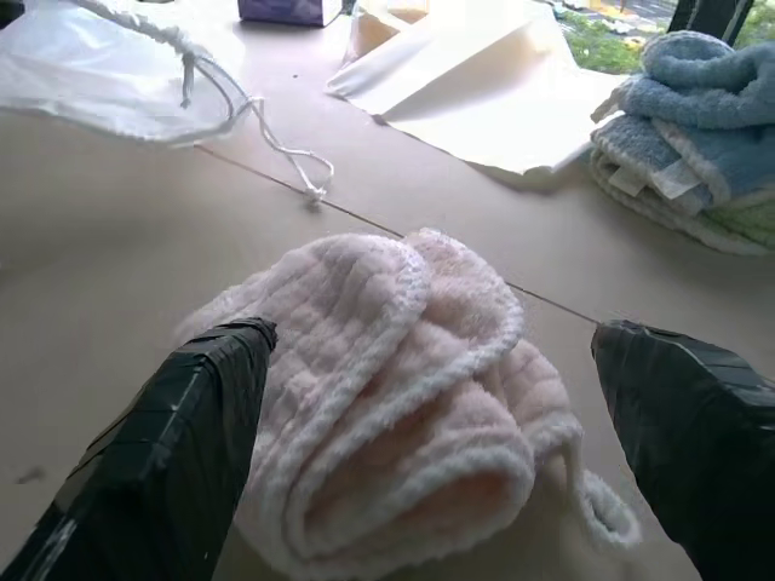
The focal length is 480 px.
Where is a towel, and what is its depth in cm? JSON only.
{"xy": [400, 400], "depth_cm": 14.4}
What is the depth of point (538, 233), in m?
0.299
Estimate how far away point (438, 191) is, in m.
0.330
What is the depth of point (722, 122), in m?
0.271
